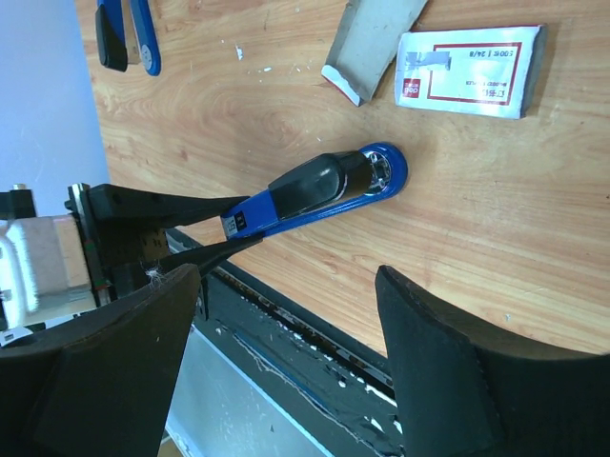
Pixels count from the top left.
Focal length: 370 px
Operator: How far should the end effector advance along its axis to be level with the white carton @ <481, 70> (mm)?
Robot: 89 millimeters.
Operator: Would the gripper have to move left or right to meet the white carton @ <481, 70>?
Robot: Easy: right.
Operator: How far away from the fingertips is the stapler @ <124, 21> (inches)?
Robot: That's about 16.6 inches.
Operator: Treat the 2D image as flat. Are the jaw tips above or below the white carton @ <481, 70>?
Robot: The jaw tips appear below the white carton @ <481, 70> in the 2D image.
